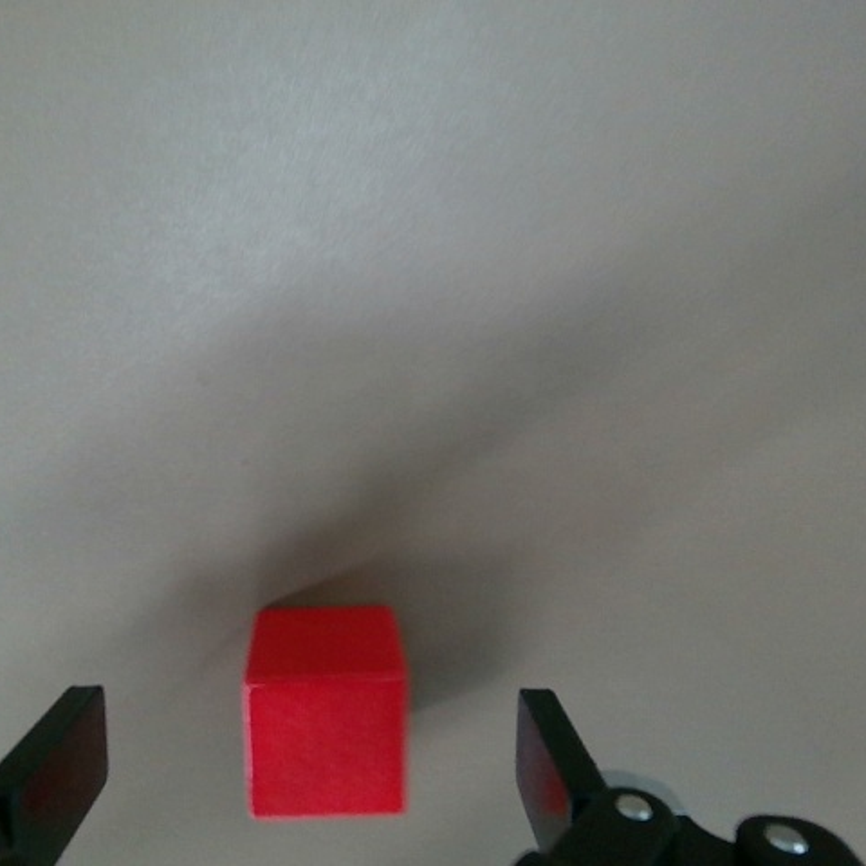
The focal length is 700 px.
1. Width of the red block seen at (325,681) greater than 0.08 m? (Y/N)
N.
